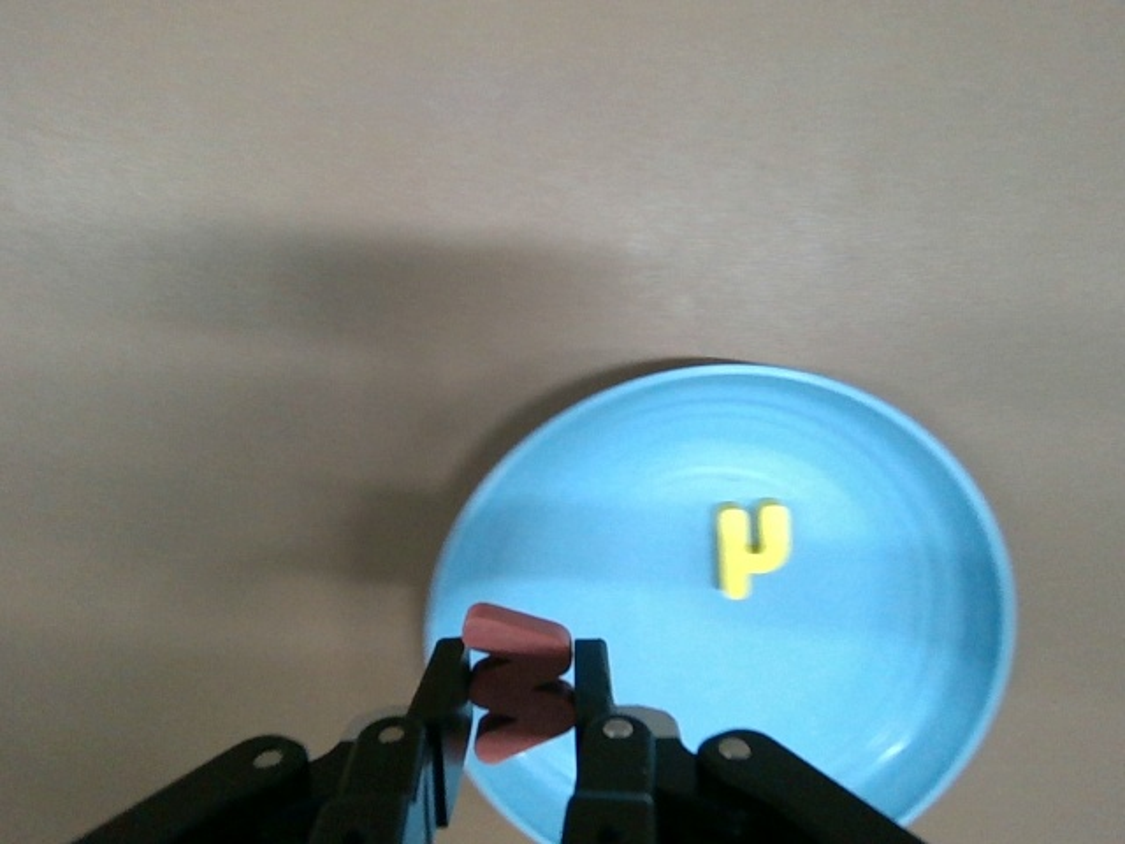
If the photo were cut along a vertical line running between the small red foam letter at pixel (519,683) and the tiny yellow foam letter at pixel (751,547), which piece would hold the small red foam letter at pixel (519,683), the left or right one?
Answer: Left
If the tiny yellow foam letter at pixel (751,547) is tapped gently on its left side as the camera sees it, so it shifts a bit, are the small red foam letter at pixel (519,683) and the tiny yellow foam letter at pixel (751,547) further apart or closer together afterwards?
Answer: Further apart
